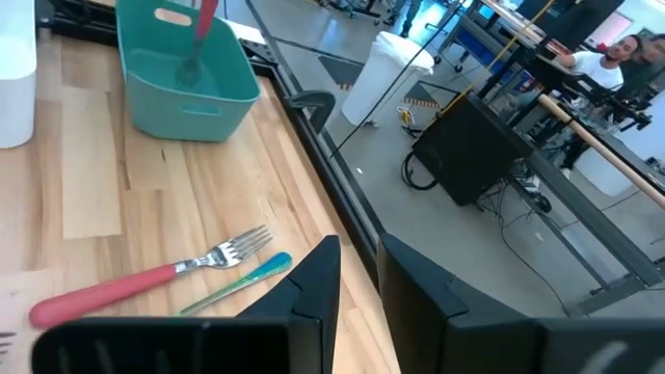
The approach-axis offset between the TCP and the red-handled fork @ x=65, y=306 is 10 cm.
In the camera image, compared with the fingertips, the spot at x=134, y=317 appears lower.
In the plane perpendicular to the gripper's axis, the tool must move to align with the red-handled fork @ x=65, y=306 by 20 cm to the left and 11 cm down.
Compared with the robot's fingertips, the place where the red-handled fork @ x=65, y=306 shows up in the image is lower.
